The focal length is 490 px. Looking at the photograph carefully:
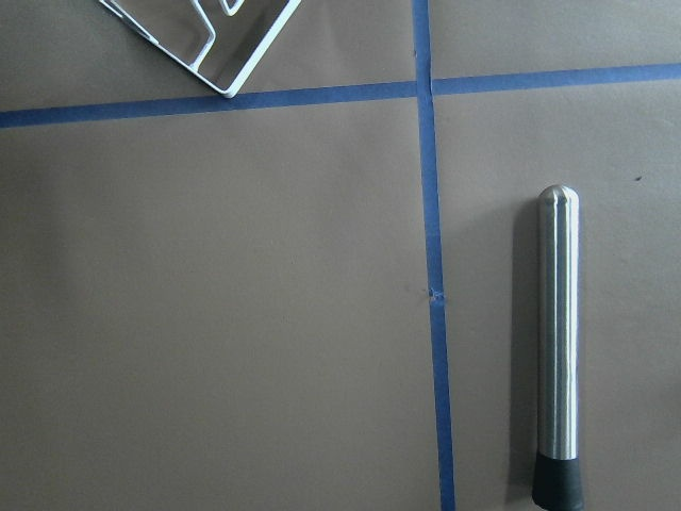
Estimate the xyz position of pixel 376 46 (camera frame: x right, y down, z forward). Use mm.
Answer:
(22, -132, 307)

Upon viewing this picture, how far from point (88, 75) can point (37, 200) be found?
8.4 cm

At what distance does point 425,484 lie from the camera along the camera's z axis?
333mm

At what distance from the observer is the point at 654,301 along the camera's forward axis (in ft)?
1.073

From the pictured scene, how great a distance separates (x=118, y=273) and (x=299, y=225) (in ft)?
0.390

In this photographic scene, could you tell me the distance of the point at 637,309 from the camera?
32.7 cm

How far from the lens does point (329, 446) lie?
12.94 inches

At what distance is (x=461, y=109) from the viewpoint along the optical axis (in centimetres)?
31.2

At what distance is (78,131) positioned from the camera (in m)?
0.306

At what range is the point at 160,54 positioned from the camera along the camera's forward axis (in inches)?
11.93

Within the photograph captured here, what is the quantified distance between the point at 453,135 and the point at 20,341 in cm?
30.6

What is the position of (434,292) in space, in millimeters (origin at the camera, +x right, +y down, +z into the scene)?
(61, 22, 322)

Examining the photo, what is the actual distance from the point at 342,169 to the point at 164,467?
0.227 meters

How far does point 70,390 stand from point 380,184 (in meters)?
0.240

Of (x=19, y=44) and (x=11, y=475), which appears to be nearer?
(x=19, y=44)

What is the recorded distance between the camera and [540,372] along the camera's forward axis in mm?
317

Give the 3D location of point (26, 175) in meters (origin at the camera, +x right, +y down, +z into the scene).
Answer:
(-0.196, -0.052, 0.307)

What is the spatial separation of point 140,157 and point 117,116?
0.092 feet

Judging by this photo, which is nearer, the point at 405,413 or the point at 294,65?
the point at 294,65

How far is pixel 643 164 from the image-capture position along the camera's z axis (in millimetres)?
319
